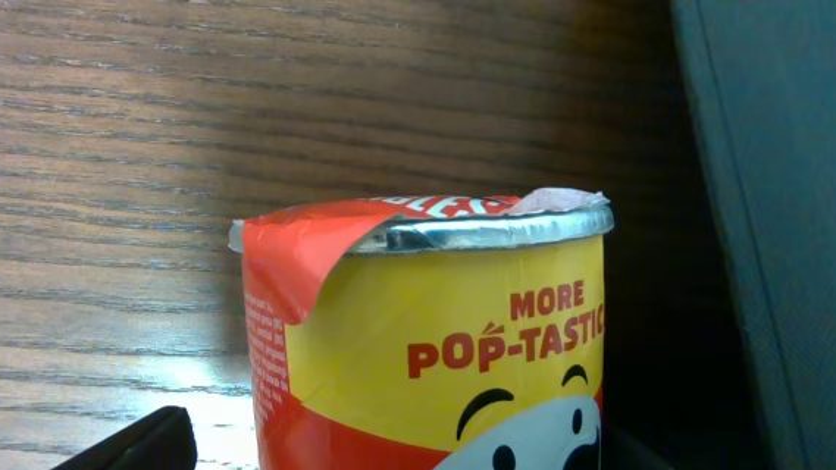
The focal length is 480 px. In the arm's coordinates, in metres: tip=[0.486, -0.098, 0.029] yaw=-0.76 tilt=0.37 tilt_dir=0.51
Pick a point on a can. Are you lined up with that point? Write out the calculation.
Can: pixel (431, 369)
Where the gripper would land: (385, 433)
Offset right in the image ≈ 0.003 m
Offset up in the image ≈ 0.023 m
Image right, in the arm's axes = (cos(yaw), sin(yaw)) = (cos(-0.76), sin(-0.76)) = (0.725, -0.689)
Image up, in the arm's axes = (-sin(yaw), cos(yaw)) = (0.689, 0.725)
Move = offset right * image right + offset up * image up = 0.003 * (0.725, -0.689) + 0.023 * (0.689, 0.725) = (0.018, 0.015) m
New position = tip + move = (0.486, -0.098) + (0.018, 0.015) = (0.504, -0.083) m
Length of the move = sqrt(0.018^2 + 0.015^2) = 0.023 m
Lined up (within 0.02 m)? 0.023 >= 0.02, so no
